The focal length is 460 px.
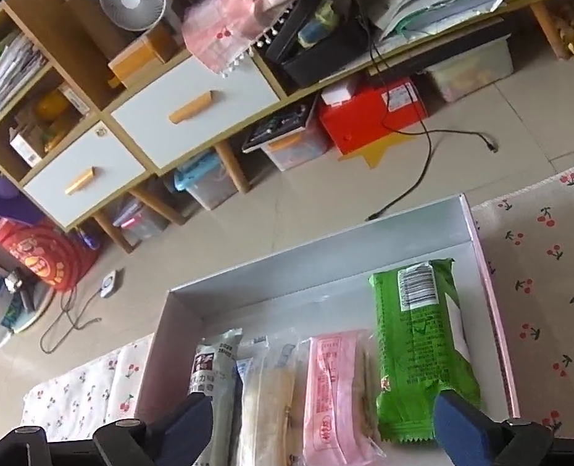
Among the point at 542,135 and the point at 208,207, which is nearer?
the point at 542,135

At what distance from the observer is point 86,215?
4.007ft

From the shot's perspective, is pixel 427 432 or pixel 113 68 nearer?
pixel 427 432

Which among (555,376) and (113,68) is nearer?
(555,376)

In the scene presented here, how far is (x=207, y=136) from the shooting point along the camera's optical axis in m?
1.06

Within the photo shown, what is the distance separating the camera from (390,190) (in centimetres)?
90.5

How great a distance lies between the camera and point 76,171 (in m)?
1.12

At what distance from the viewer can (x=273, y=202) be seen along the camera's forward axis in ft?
3.62

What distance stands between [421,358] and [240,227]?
3.001 feet

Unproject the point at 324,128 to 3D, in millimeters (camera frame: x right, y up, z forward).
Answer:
(87, 253, 1095)

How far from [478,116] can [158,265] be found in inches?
34.63

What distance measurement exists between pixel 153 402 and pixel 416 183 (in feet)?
2.30

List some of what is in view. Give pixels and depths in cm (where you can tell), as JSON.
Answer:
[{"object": "green pack", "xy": [420, 339], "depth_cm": 22.5}, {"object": "white chocolate-tart pack", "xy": [210, 388]}, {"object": "clear pale bar pack", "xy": [264, 419]}, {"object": "pink pack", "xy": [336, 400], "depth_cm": 24.1}, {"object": "shallow pink box", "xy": [495, 334]}]

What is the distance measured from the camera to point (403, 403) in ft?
0.71

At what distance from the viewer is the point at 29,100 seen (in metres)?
1.14

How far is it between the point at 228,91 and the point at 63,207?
1.951 ft

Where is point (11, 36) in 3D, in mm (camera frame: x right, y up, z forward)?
(-663, 489, 892)

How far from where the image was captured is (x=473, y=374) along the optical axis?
218 millimetres
